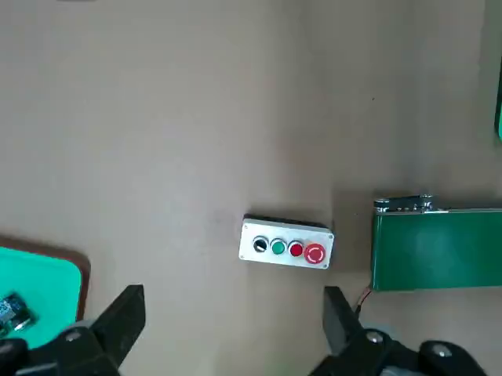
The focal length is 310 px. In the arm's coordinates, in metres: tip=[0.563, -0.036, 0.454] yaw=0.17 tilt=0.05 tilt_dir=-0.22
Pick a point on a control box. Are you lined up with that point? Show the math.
Control box: at (285, 245)
Where the gripper would land: (241, 184)
Gap right in the picture ≈ 0.079 m
Gap up in the picture ≈ -0.105 m
Picture right, in the arm's axes = (cos(yaw), sin(yaw)) = (cos(0.17), sin(0.17)) = (0.986, 0.169)
Picture up, in the arm's axes = (-sin(yaw), cos(yaw)) = (-0.169, 0.986)
Move = gap right × picture right + gap up × picture up = 0.079 × (0.986, 0.169) + (-0.105) × (-0.169, 0.986) = (0.096, -0.090) m
Target = tip + move = (0.563, -0.036) + (0.096, -0.090) = (0.659, -0.126) m
Length of the move = √(0.096² + (-0.090)²) = 0.132 m
Lined up (within 0.02 m)? 0.132 ≥ 0.02, so no
